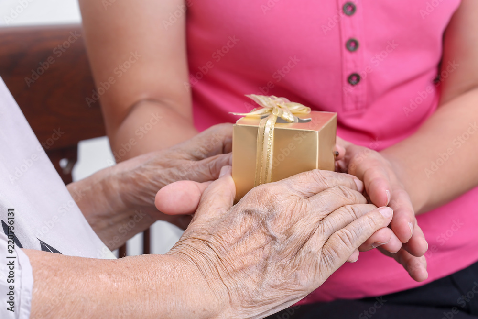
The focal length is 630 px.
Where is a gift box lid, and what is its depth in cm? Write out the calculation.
Location: (302, 124)
Edges: (235, 123), (336, 115)
Apparent span = sqrt((336 - 235)^2 + (123 - 115)^2) = 101 px
Physical span: about 7.2 cm
Depth = focal length * physical span / apparent span = 630 * 7.2 / 101 = 44.9 cm
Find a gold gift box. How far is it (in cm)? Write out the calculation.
Location: (286, 148)
Edges: (232, 162), (335, 133)
Apparent span = sqrt((335 - 232)^2 + (162 - 133)^2) = 107 px
Physical span: about 7.5 cm
Depth = focal length * physical span / apparent span = 630 * 7.5 / 107 = 44.2 cm
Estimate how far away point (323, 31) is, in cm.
51.0
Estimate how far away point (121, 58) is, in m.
0.545
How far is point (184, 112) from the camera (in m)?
0.573
